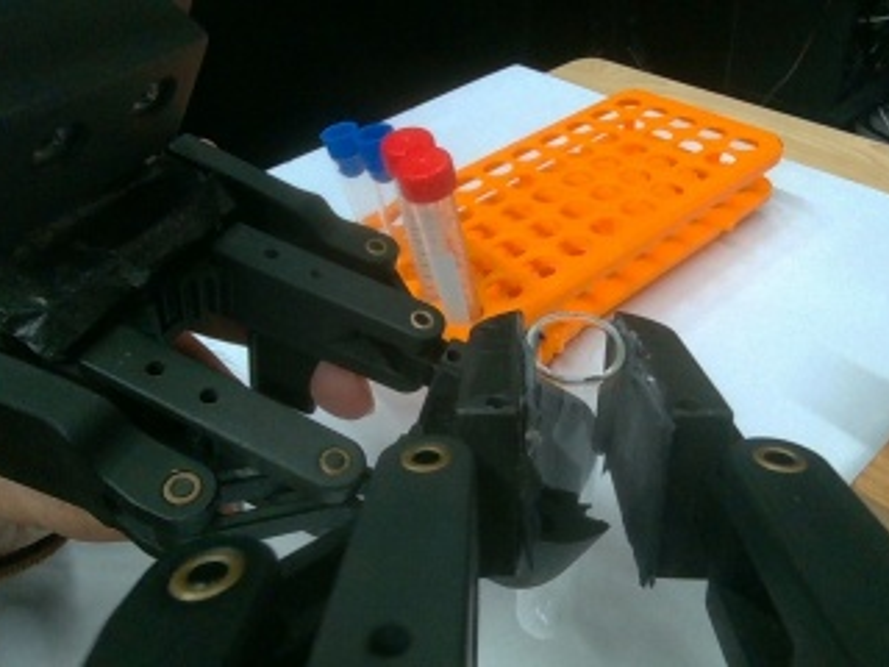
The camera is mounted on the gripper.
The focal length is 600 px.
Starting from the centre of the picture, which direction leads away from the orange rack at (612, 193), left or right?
left
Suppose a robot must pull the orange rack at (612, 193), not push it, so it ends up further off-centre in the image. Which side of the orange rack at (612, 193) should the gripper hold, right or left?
right
